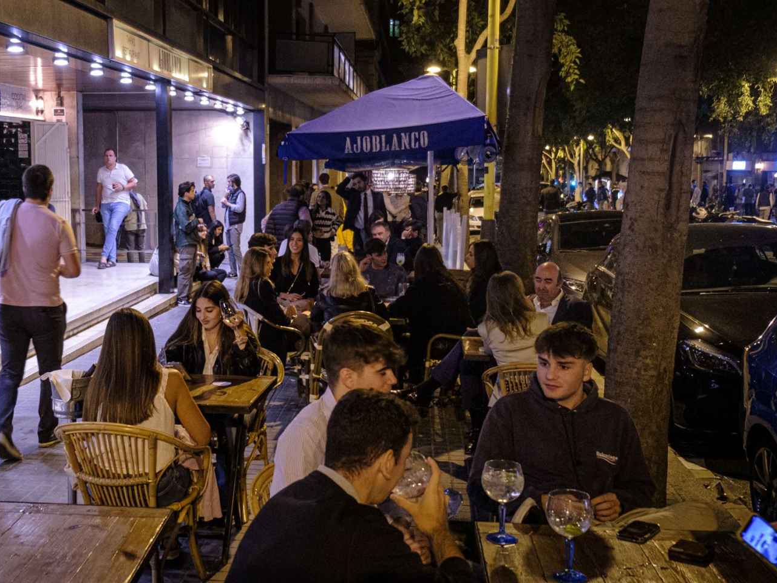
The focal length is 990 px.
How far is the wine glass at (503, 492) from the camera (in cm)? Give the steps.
Opposite edges: (502, 459), (502, 546)
True size ≈ 33.2 cm
Size in pixels = 546 - 459 = 87 px
Depth = focal length × true size / size in pixels = 990 × 33.2 / 87 = 377.8 cm
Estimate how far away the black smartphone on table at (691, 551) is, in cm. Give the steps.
Opposite edges: (668, 548), (714, 557)
True size ≈ 16.4 cm
Size in pixels = √((714 - 668)² + (557 - 548)²) = 47 px
Depth = focal length × true size / size in pixels = 990 × 16.4 / 47 = 345.4 cm
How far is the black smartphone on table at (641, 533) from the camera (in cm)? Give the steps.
Opposite edges: (619, 529), (656, 535)
True size ≈ 14.0 cm
Size in pixels = √((656 - 619)² + (535 - 529)²) = 37 px
Depth = focal length × true size / size in pixels = 990 × 14.0 / 37 = 374.6 cm
